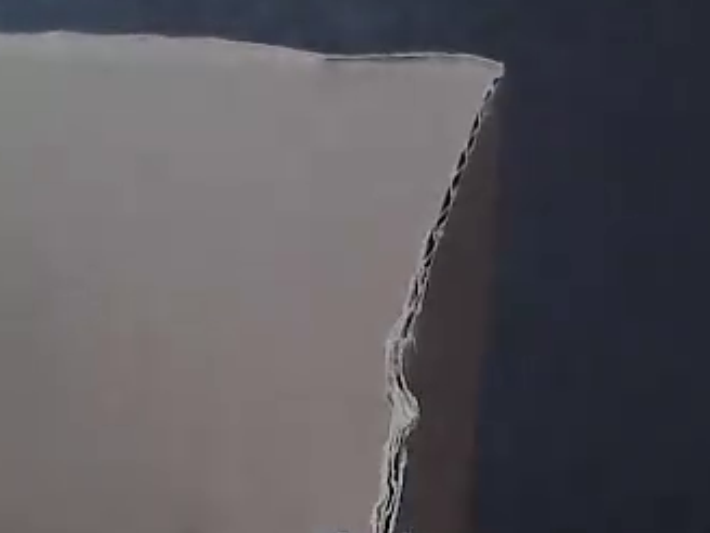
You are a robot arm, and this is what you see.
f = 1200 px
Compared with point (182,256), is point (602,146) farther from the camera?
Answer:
Yes
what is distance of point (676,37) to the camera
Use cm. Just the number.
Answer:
42.9
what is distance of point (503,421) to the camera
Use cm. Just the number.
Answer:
34.4
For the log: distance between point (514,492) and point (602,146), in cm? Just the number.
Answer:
13.5
